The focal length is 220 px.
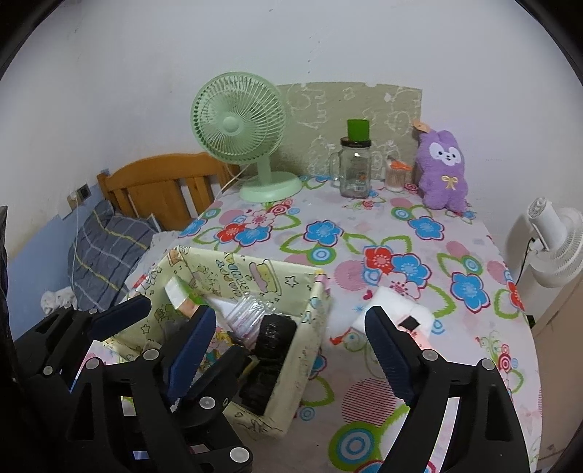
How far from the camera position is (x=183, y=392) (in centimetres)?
6.9

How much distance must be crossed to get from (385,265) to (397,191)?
0.954 feet

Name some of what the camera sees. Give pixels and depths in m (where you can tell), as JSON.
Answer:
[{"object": "desk", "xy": [364, 226], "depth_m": 0.421}, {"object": "purple plush", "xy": [443, 164], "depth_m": 0.407}, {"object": "glass jar", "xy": [355, 171]}]

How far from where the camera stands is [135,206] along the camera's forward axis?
947 millimetres

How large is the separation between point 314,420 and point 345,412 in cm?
3.3

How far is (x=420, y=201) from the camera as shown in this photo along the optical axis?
481 millimetres

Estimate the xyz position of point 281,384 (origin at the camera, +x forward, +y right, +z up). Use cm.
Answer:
(13.1, -0.6, -9.1)

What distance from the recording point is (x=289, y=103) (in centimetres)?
53.0

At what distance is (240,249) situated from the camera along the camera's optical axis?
40.8 centimetres

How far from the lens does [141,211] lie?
0.96 m

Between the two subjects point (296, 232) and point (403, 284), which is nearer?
point (403, 284)

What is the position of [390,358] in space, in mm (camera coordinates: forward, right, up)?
(81, 43, -47)

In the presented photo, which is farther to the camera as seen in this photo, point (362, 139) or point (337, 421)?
point (362, 139)

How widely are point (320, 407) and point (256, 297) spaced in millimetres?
146

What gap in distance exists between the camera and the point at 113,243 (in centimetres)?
76.0

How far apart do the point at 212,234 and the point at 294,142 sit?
364mm

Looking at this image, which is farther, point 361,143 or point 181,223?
point 181,223

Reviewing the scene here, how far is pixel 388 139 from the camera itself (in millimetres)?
517
